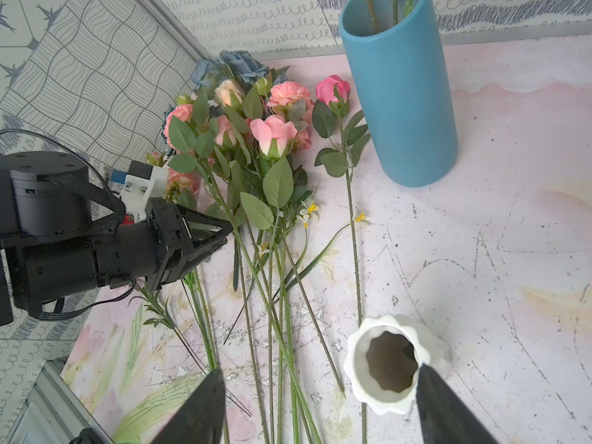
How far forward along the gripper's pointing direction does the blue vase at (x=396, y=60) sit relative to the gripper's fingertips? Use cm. 20 cm.
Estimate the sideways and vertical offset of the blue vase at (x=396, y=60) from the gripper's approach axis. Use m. Move 0.06 m right and 0.09 m up.
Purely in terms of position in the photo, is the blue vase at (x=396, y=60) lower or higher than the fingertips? In the photo, the blue vase at (x=396, y=60) appears higher than the fingertips.
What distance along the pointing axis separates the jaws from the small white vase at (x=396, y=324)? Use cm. Close to 7 cm.
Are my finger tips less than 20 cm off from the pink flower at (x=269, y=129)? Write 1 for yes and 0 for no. 0
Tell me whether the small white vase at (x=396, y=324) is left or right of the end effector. Should be right.
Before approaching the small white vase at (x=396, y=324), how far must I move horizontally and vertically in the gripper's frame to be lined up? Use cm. Shift 5 cm right and 5 cm down.
